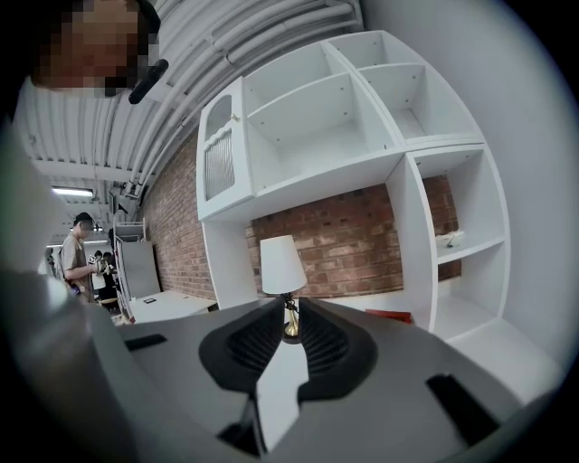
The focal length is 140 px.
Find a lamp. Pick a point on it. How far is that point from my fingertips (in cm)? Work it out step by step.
Where the fingertips would meet: pixel (283, 293), depth ~ 10.7 cm
Lamp: pixel (282, 270), depth ~ 40.8 cm
Ahead = object depth - fingertip depth = 40.8 - 10.7 = 30.1 cm
Right of the fingertips ~ -2.1 cm
Down from the fingertips ~ 7.3 cm
Total distance = sqrt(ahead**2 + right**2 + down**2) = sqrt(30.1**2 + (-2.1)**2 + 7.3**2) = 31.0 cm
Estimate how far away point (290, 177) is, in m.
0.610
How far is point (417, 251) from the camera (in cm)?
29.0
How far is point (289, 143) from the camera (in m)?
0.603
